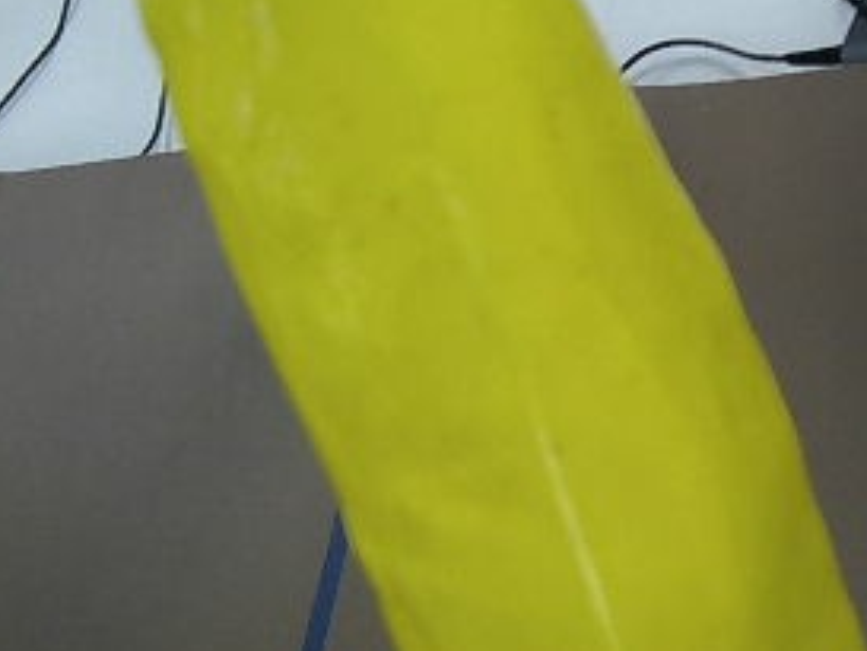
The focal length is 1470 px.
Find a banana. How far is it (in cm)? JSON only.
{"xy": [481, 268], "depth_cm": 11.4}
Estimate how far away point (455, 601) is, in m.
0.12
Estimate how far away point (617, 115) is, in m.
0.13
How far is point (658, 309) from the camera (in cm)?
12.1
